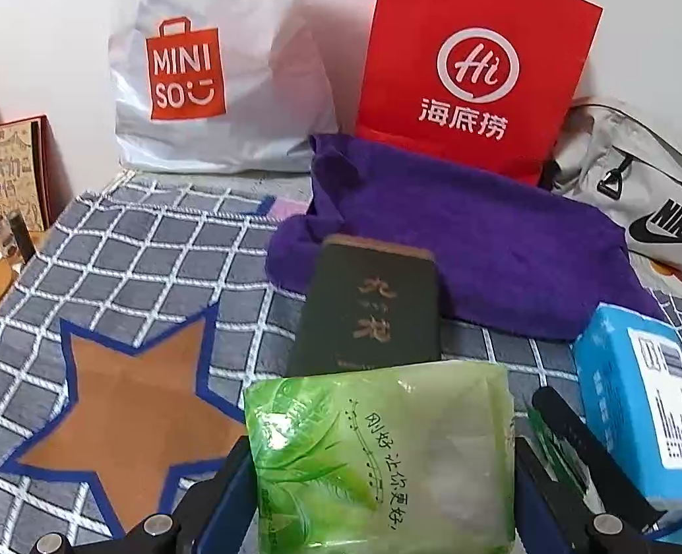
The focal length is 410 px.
the white Miniso bag seen at x=211, y=33 to the grey Nike bag seen at x=653, y=191 straight line	20.1 inches
the green tissue pack seen at x=382, y=461 to the red paper bag seen at x=475, y=53 straight line	15.8 inches
the purple towel seen at x=455, y=244 to the dark green book seen at x=376, y=303 straight line	7.1 inches
the brown star seen at x=138, y=409 to the checked cloth seen at x=138, y=250 straight line	6.2 inches
the spot at pixel x=538, y=25 to the blue box seen at x=646, y=402 straight line	14.3 inches
